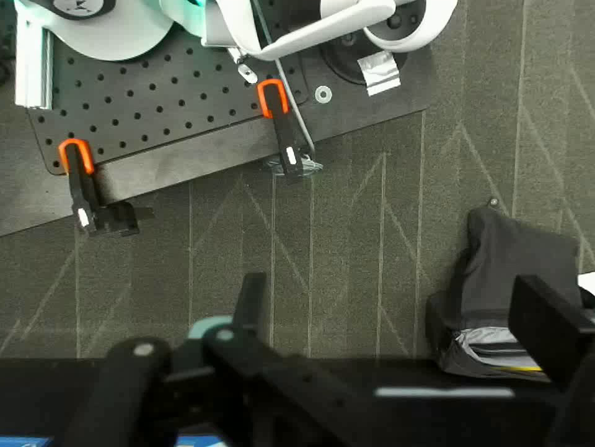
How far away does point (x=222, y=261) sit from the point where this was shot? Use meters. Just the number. 1.271
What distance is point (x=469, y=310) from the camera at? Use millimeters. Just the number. 1146
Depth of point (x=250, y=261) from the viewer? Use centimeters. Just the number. 127.4
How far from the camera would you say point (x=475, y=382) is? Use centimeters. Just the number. 110.5
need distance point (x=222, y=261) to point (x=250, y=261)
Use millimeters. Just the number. 77
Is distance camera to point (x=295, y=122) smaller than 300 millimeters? Nope.
